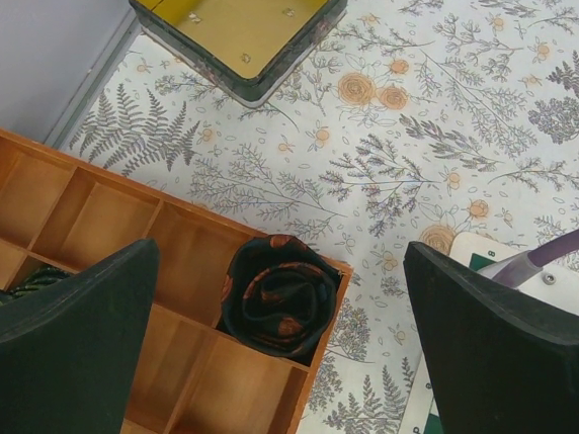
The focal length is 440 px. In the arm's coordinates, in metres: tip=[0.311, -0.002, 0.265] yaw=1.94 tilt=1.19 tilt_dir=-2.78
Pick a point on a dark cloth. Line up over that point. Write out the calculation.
Dark cloth: pixel (279, 289)
Where the gripper would land: (280, 300)
Offset right in the picture ≈ -0.001 m
Offset up in the picture ≈ 0.008 m
Picture right, in the arm's axes = (cos(yaw), sin(yaw)) = (cos(1.94), sin(1.94)) = (-0.361, 0.933)
Picture up, in the arm's axes = (-sin(yaw), cos(yaw)) = (-0.933, -0.361)
Move = offset right * picture right + offset up * picture up = -0.001 * (-0.361, 0.933) + 0.008 * (-0.933, -0.361) = (-0.007, -0.004) m
Goal = tip + move = (0.311, -0.002) + (-0.007, -0.004) = (0.304, -0.006) m
Distance to move = sqrt((-0.007)^2 + (-0.004)^2) = 0.008 m
Lined up before the move (within 0.02 m)? 0.008 < 0.02, so yes
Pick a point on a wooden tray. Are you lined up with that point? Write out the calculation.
Wooden tray: pixel (196, 365)
Where the gripper would land: (280, 300)
Offset right in the picture ≈ -0.067 m
Offset up in the picture ≈ -0.050 m
Picture right, in the arm's axes = (cos(yaw), sin(yaw)) = (cos(1.94), sin(1.94)) = (-0.361, 0.933)
Picture up, in the arm's axes = (-sin(yaw), cos(yaw)) = (-0.933, -0.361)
Move = offset right * picture right + offset up * picture up = -0.067 * (-0.361, 0.933) + (-0.050) * (-0.933, -0.361) = (0.071, -0.044) m
Goal = tip + move = (0.311, -0.002) + (0.071, -0.044) = (0.382, -0.046) m
Distance to move = sqrt(0.071^2 + (-0.044)^2) = 0.084 m
Lined up (within 0.02 m)? 0.084 >= 0.02, so no
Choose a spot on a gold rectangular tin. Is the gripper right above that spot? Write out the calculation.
Gold rectangular tin: pixel (238, 6)
Where the gripper would land: (280, 300)
Offset right in the picture ≈ -0.052 m
Offset up in the picture ≈ 0.326 m
Picture right, in the arm's axes = (cos(yaw), sin(yaw)) = (cos(1.94), sin(1.94)) = (-0.361, 0.933)
Picture up, in the arm's axes = (-sin(yaw), cos(yaw)) = (-0.933, -0.361)
Move = offset right * picture right + offset up * picture up = -0.052 * (-0.361, 0.933) + 0.326 * (-0.933, -0.361) = (-0.285, -0.166) m
Goal = tip + move = (0.311, -0.002) + (-0.285, -0.166) = (0.026, -0.168) m
Distance to move = sqrt((-0.285)^2 + (-0.166)^2) = 0.330 m
Lined up (within 0.02 m)? 0.330 >= 0.02, so no
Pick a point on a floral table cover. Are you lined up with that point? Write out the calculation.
Floral table cover: pixel (494, 110)
Where the gripper would land: (280, 300)
Offset right in the picture ≈ 0.224 m
Offset up in the picture ≈ 0.201 m
Picture right, in the arm's axes = (cos(yaw), sin(yaw)) = (cos(1.94), sin(1.94)) = (-0.361, 0.933)
Picture up, in the arm's axes = (-sin(yaw), cos(yaw)) = (-0.933, -0.361)
Move = offset right * picture right + offset up * picture up = 0.224 * (-0.361, 0.933) + 0.201 * (-0.933, -0.361) = (-0.268, 0.136) m
Goal = tip + move = (0.311, -0.002) + (-0.268, 0.136) = (0.043, 0.134) m
Distance to move = sqrt((-0.268)^2 + 0.136^2) = 0.301 m
Lined up (within 0.02 m)? 0.301 >= 0.02, so no
